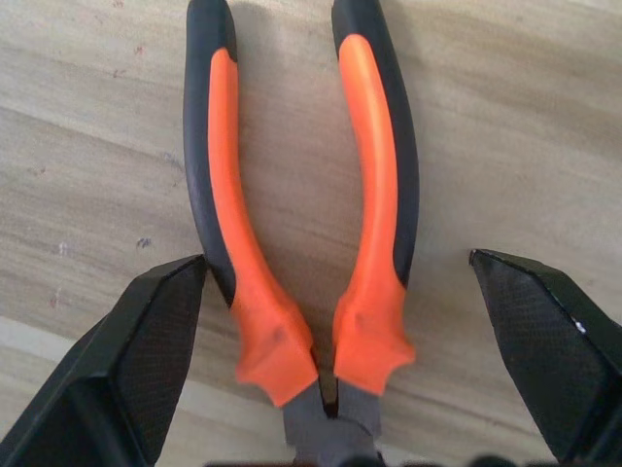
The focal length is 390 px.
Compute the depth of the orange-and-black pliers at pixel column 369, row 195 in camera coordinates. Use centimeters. The camera is 9.1 centimetres from the orange-and-black pliers at pixel column 369, row 195.
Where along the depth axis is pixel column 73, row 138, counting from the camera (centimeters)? Somewhere near 10.7 centimetres.
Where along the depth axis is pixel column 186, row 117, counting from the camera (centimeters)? The camera is 9.2 centimetres from pixel column 186, row 117.
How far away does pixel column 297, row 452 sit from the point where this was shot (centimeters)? Roughly 8.2 centimetres.
